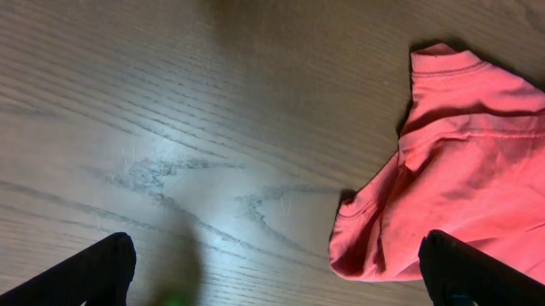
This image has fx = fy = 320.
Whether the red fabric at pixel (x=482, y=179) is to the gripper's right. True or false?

true

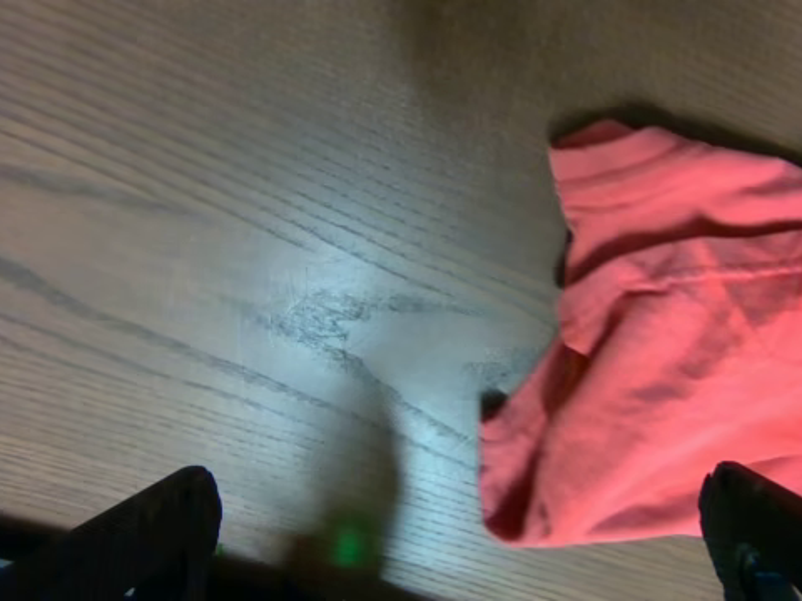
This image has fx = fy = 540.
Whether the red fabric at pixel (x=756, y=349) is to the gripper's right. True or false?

true

